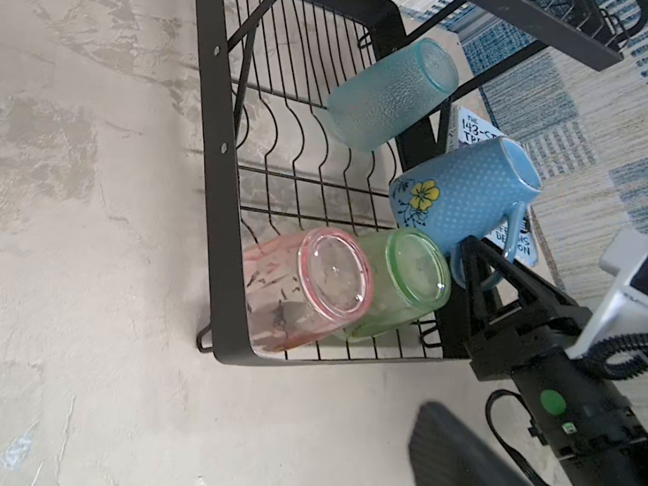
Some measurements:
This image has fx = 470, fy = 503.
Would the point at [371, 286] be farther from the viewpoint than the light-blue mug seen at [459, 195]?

nope

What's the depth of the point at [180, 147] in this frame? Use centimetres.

about 41.9 cm

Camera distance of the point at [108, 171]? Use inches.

about 14.3 in

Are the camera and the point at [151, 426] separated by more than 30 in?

nope

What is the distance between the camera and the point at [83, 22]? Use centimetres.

about 37.8 cm

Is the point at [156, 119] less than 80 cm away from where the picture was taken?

yep

